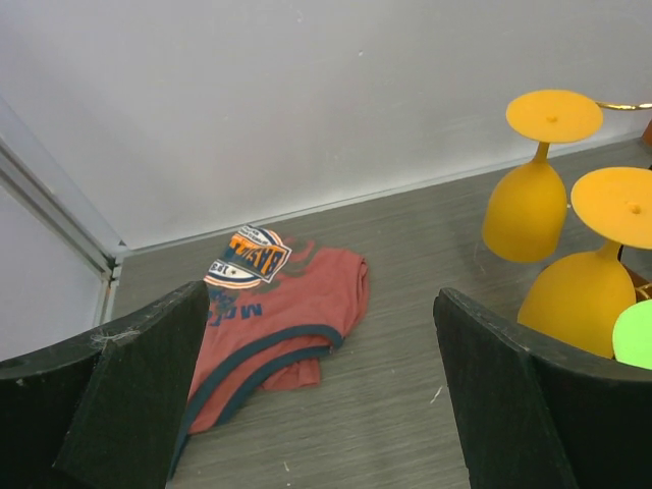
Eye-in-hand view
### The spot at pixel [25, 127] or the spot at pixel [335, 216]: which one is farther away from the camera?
The spot at pixel [335, 216].

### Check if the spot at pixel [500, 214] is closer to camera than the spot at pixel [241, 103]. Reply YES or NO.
YES.

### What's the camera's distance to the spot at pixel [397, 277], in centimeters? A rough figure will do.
56 centimetres.

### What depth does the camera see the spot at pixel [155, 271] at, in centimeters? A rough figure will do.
64 centimetres.

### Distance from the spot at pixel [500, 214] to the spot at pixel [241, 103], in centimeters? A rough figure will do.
35 centimetres.

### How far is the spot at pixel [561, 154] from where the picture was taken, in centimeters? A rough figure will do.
66 centimetres.

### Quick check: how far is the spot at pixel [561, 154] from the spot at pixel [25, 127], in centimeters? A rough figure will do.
79 centimetres.

